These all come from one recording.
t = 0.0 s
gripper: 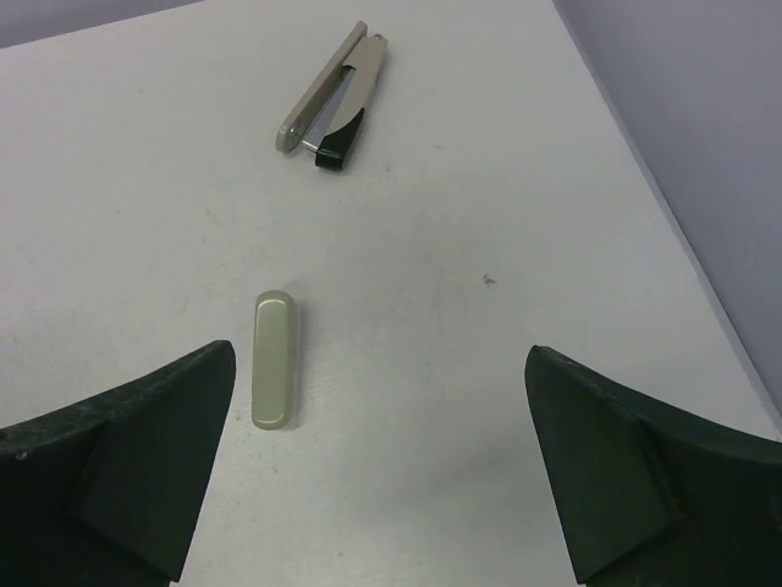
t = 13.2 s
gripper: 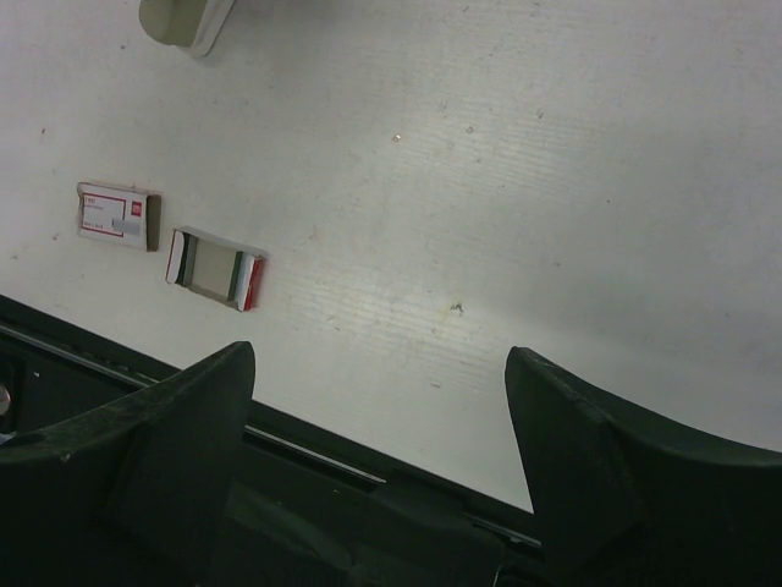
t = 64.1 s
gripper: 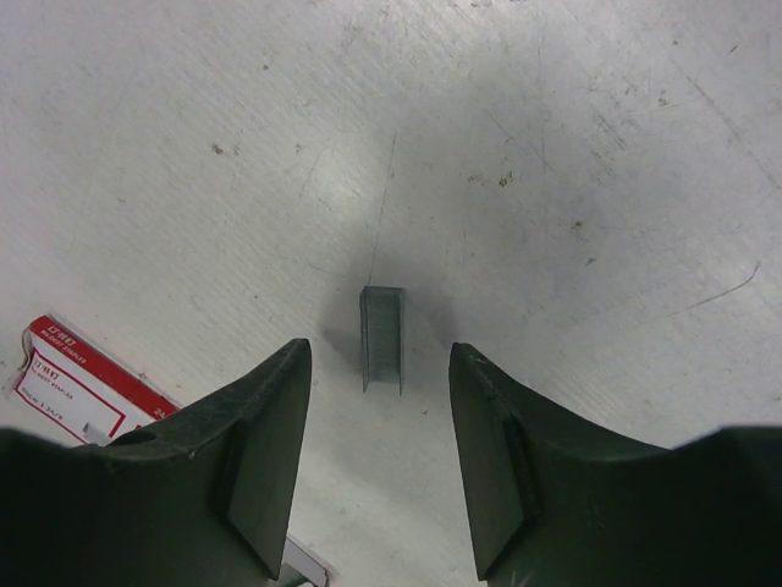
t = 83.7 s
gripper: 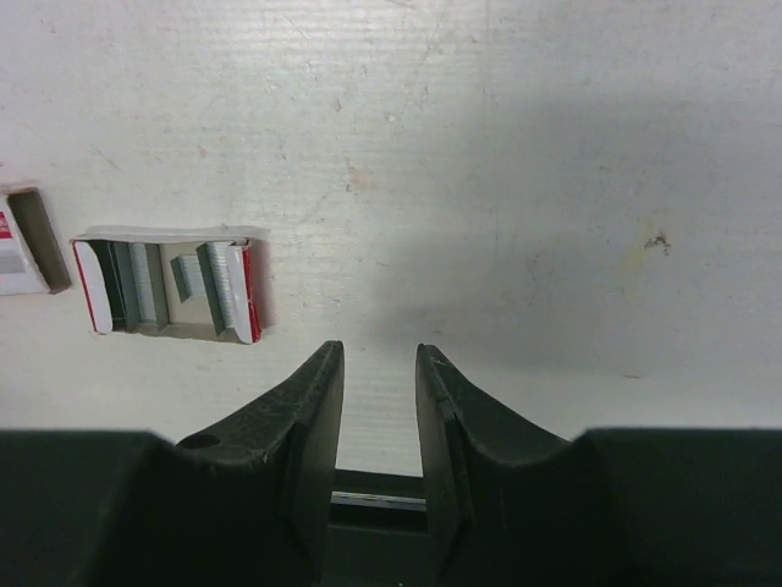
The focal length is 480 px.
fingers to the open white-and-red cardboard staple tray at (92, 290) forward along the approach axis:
3.5 cm
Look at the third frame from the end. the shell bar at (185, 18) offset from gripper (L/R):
11.7 cm left
